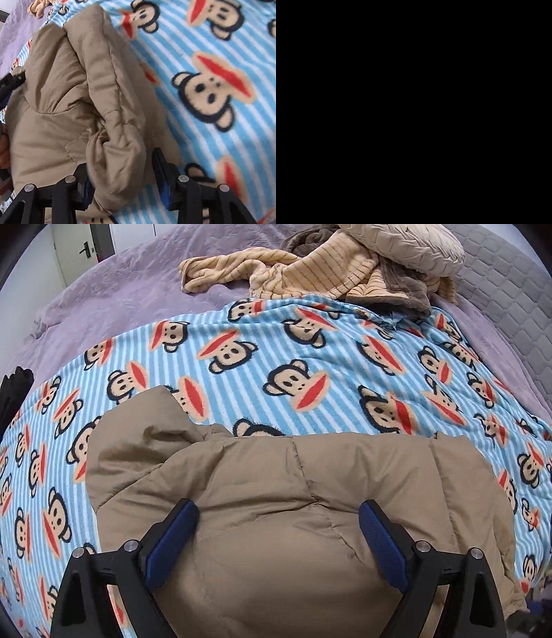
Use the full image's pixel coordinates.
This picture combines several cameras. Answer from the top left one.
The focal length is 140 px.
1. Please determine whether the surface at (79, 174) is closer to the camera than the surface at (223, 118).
yes
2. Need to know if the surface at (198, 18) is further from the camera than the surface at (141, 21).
no
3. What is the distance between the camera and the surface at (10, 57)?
53.8 cm
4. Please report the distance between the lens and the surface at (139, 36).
16.5 cm
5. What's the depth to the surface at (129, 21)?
17.5 cm
